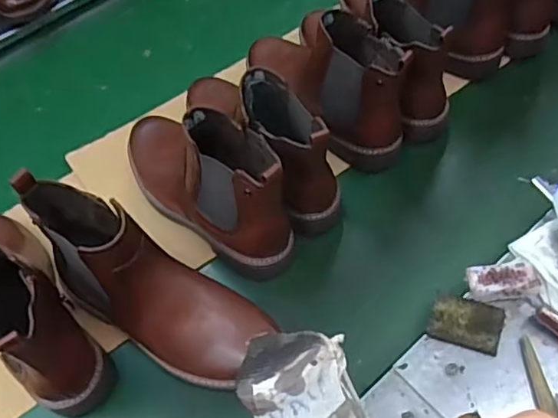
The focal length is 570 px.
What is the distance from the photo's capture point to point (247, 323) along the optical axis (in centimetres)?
56.1

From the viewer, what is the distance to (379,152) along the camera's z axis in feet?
2.303

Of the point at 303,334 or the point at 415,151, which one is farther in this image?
the point at 415,151

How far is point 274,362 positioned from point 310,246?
0.720 ft

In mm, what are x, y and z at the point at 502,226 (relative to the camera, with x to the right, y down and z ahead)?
(275, 22, 692)

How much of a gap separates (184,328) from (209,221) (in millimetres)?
131

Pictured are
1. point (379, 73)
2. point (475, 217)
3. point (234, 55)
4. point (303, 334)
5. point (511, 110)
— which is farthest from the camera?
point (234, 55)

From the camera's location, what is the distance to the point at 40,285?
20.49 inches

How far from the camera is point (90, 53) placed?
2.952 ft

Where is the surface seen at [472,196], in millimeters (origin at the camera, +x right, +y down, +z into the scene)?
(252, -16, 733)

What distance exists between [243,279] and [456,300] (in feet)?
0.780

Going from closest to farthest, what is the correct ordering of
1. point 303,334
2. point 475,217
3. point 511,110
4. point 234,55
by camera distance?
1. point 303,334
2. point 475,217
3. point 511,110
4. point 234,55

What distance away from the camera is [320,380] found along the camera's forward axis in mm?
444

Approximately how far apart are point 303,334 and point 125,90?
560 millimetres

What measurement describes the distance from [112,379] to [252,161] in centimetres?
27.4

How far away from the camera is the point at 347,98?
66.4 cm

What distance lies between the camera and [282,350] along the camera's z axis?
0.466m

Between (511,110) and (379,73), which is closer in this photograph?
(379,73)

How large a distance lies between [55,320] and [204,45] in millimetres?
525

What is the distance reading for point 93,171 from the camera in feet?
2.477

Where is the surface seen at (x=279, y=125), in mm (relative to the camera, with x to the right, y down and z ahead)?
(1, -94, 645)

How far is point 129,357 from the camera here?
0.634 meters
